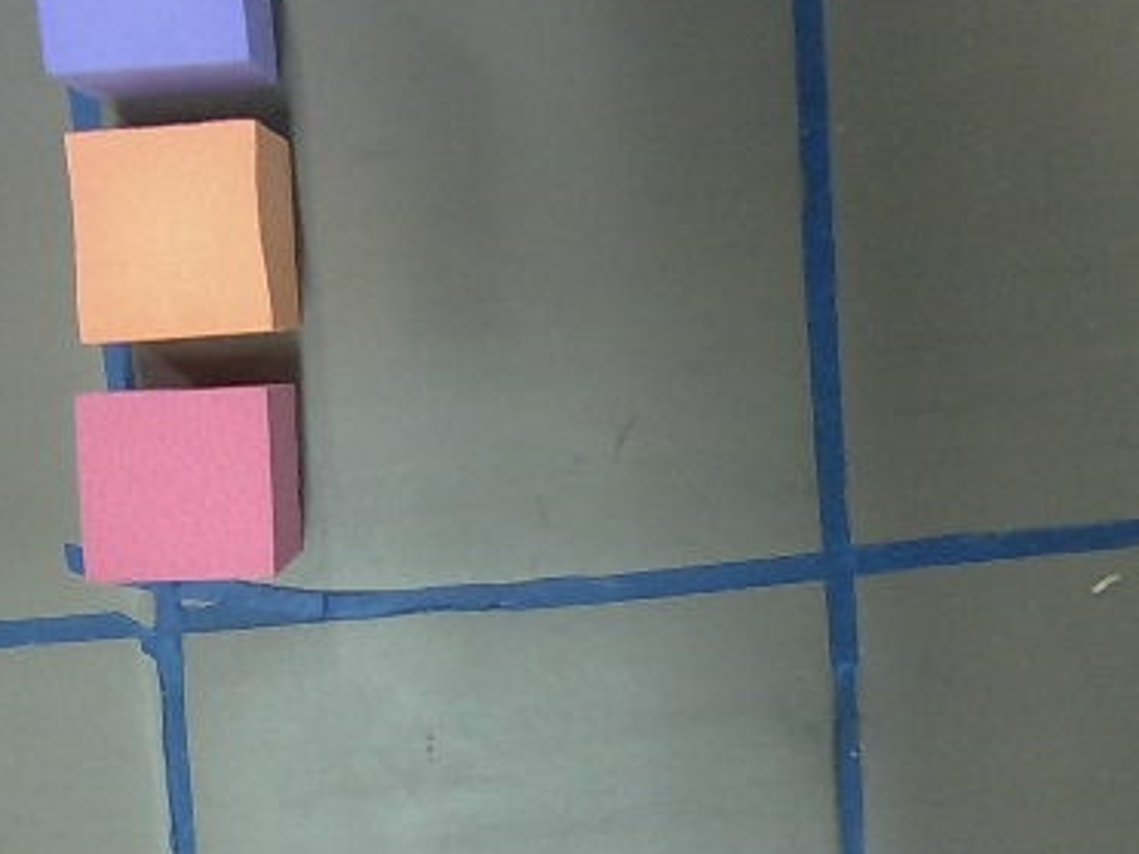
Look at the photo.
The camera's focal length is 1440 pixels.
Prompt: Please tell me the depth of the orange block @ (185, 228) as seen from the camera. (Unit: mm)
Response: 435 mm

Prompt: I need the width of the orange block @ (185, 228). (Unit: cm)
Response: 6.9 cm

